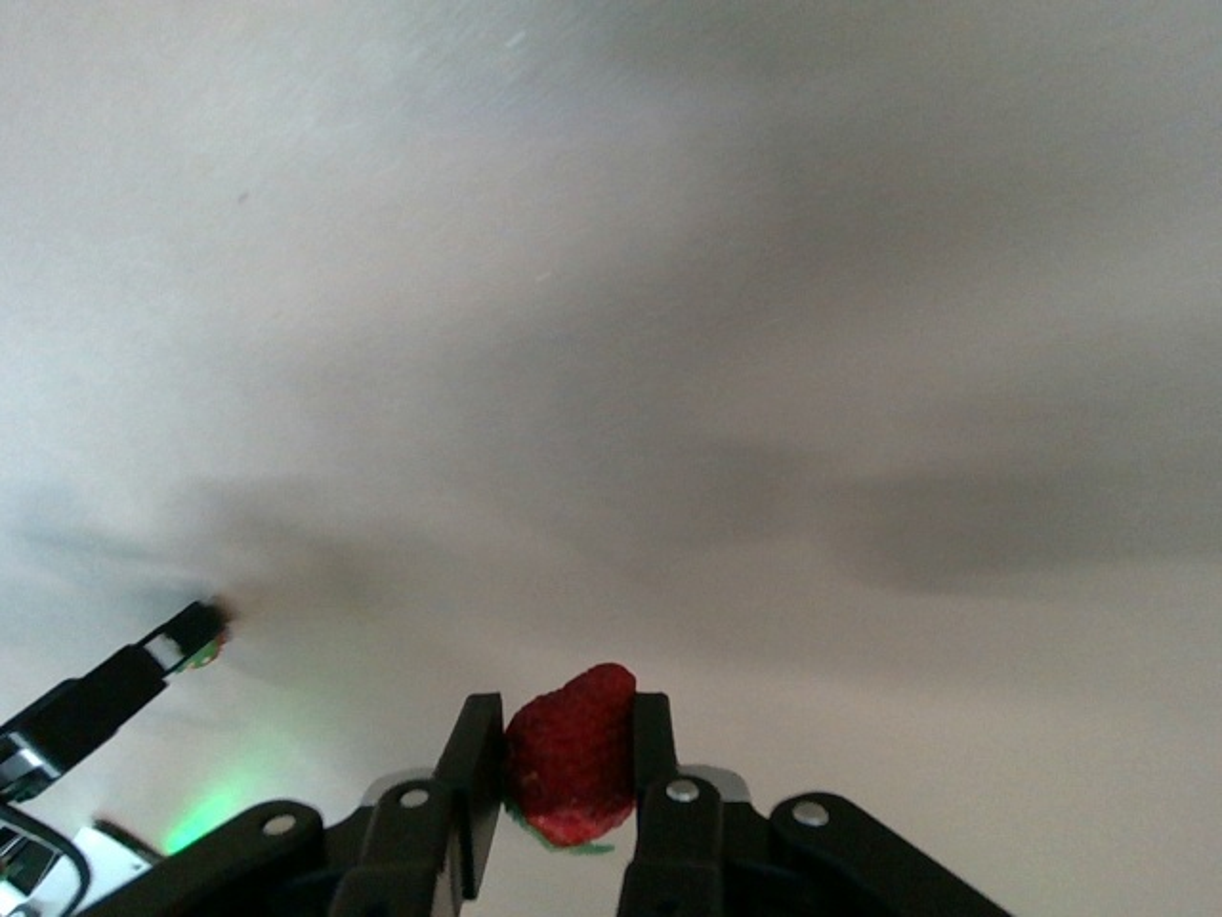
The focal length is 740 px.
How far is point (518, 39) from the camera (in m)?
0.164
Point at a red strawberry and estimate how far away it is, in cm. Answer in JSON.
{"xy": [569, 736], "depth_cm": 14.5}
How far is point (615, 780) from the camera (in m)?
0.144
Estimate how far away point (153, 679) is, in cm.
32.4
